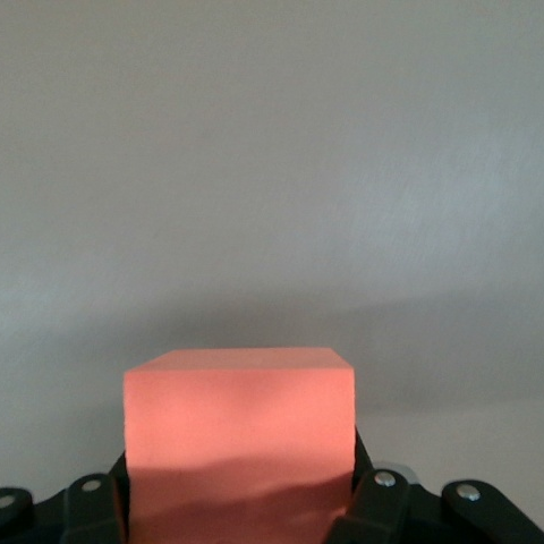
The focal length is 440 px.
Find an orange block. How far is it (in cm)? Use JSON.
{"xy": [239, 435], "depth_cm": 11.5}
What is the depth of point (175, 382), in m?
0.115
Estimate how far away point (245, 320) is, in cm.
26.2
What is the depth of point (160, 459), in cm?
11.6
